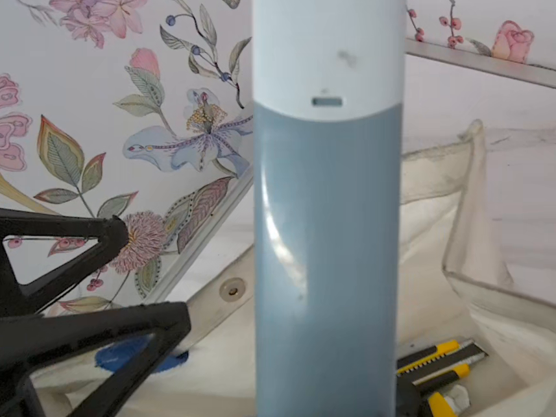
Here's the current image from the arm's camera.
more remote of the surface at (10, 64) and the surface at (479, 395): surface at (10, 64)
